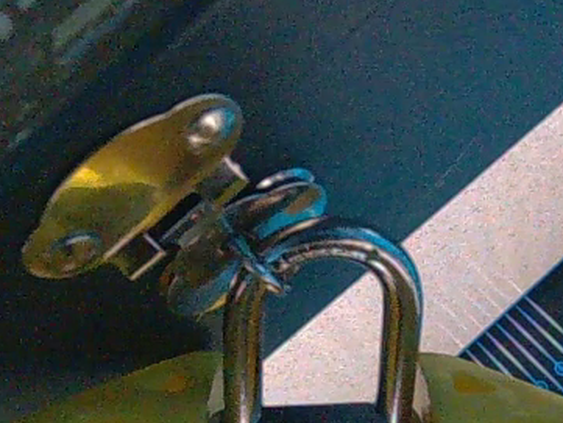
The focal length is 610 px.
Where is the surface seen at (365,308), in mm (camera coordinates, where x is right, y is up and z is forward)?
(74, -84, 535)

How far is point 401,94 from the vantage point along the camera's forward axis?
3.11 inches

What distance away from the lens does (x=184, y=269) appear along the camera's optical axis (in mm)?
73

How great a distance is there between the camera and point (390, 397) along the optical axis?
78 mm

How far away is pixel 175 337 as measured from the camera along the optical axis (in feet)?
0.283

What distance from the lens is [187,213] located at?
0.069m

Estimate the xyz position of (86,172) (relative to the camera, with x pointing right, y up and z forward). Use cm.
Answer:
(-2.0, 0.4, 6.3)

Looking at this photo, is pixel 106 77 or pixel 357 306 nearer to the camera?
pixel 106 77

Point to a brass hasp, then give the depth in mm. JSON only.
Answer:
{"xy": [122, 192], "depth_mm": 65}

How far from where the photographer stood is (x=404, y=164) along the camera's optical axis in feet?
0.297

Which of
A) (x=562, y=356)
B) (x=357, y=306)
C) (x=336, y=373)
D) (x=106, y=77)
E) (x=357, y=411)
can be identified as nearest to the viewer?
(x=106, y=77)

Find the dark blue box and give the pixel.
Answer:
(465,8)

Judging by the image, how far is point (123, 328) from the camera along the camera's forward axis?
0.261ft

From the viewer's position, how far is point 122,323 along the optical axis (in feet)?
0.259

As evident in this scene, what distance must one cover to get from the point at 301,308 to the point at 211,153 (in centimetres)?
4.5

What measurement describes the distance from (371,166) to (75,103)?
0.139 feet

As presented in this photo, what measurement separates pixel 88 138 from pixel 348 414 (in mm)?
48

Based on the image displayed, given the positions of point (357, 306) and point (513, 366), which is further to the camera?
point (513, 366)
